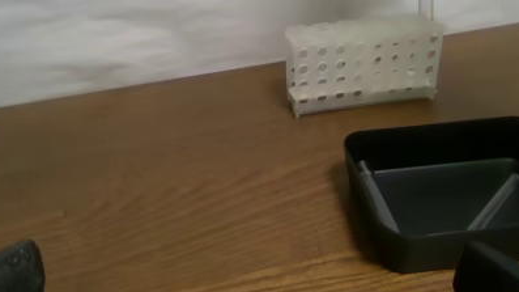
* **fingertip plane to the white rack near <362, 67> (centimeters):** 39.6
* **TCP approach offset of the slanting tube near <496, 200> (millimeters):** 225
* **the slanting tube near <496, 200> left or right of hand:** right
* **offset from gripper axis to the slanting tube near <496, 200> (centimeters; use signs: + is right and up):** (20.8, -15.5)
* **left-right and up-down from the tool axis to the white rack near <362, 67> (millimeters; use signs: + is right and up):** (123, -98)
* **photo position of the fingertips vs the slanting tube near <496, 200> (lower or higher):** lower
